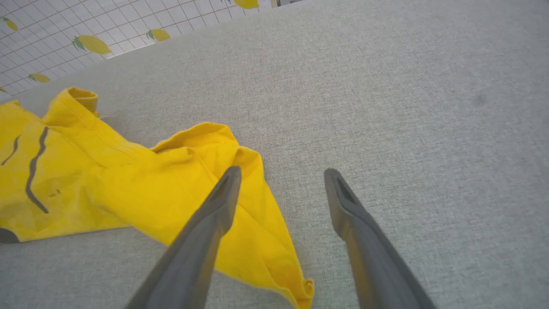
Q: Tell me how far into the scene point (180, 245) sits, measured from the camera.
A: 6.6 centimetres
Q: So is point (113, 243) further from the camera than 40 centimetres, would you say? Return a boolean.
A: false
Q: Tell me whether point (290, 229) is closer to the camera than point (456, 25). Return a boolean.
A: true
Q: How far is point (130, 162) from me, looking through this camera?
A: 16.2 centimetres
Q: Calculate the distance from point (290, 229) to point (113, 243).
A: 13.2 centimetres
